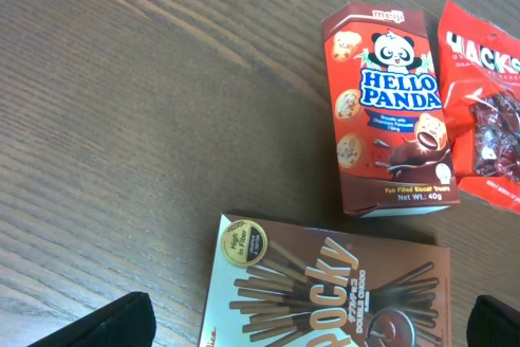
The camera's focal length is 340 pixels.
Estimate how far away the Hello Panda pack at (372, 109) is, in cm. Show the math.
Real size ≈ 7.2 cm
Endpoints: (333, 115), (440, 101)
Size in the image = √((440 − 333)² + (115 − 101)²) = 108 px
Depth = focal length × real size ÷ size in the image = 340 × 7.2 ÷ 108 = 22.7 cm
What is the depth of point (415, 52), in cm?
23.4
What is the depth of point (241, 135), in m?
0.226
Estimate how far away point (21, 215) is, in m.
0.180
